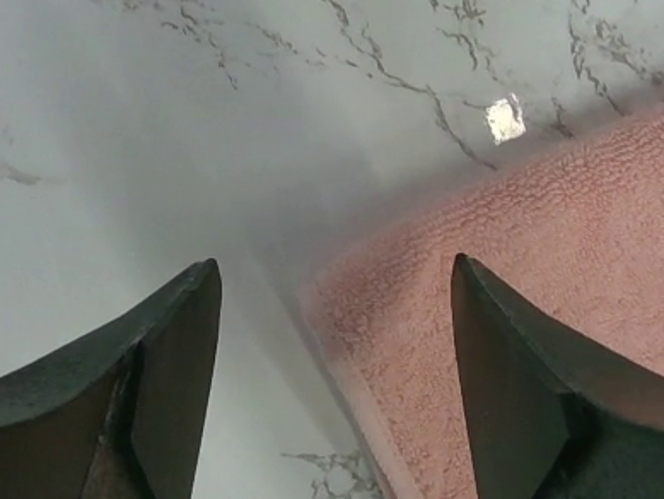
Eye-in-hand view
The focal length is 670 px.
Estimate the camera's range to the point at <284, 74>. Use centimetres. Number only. 16.6
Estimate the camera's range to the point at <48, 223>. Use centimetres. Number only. 17.3
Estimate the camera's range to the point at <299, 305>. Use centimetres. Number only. 18.6
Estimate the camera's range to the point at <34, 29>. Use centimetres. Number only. 15.8
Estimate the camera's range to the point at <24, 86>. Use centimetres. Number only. 16.2
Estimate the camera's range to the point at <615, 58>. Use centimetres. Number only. 17.1
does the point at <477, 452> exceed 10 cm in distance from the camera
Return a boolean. True
